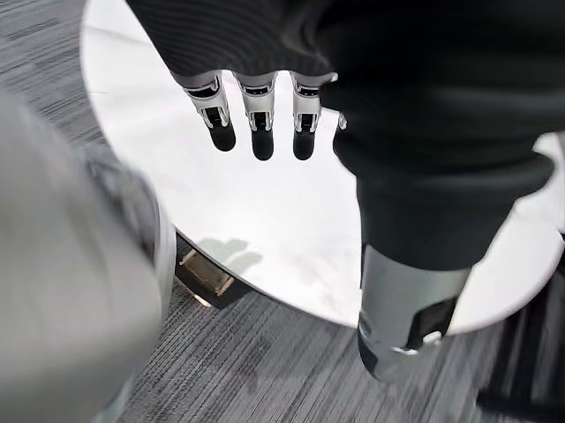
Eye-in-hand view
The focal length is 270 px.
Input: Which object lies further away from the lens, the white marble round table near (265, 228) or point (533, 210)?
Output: point (533, 210)
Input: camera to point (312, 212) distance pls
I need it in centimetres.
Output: 34.9
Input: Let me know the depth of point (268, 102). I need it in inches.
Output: 6.1
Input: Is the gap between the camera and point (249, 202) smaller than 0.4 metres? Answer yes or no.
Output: yes
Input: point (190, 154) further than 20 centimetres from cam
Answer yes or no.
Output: yes
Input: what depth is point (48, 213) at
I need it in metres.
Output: 0.144
